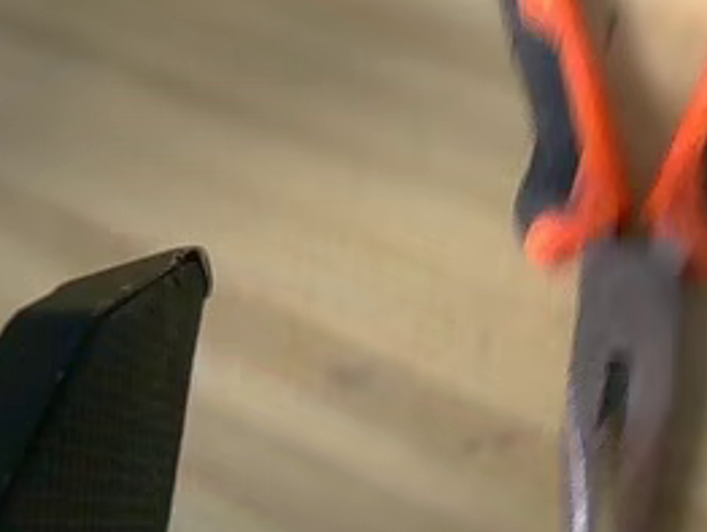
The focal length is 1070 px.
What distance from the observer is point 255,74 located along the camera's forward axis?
0.209 metres

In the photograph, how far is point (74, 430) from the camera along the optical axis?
77mm

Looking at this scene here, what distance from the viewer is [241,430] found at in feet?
0.654

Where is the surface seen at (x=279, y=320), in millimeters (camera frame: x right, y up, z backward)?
(-13, -10, -200)

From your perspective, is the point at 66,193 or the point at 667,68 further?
the point at 66,193

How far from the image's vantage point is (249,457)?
198 millimetres

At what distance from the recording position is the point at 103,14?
0.723 ft

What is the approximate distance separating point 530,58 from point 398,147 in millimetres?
31

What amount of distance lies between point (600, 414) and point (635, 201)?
0.038 m

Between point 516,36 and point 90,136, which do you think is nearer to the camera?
point 516,36

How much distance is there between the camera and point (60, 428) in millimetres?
75

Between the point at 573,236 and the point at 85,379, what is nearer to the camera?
the point at 85,379

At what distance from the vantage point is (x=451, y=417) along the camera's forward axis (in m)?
0.190

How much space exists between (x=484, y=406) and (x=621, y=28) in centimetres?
7.3

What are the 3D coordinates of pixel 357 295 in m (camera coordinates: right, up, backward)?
(0.001, -0.005, -0.197)

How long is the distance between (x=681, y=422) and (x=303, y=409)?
0.220 feet

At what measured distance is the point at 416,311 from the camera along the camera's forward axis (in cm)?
19.4

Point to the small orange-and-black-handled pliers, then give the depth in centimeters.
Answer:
(586, 130), 17.8 centimeters
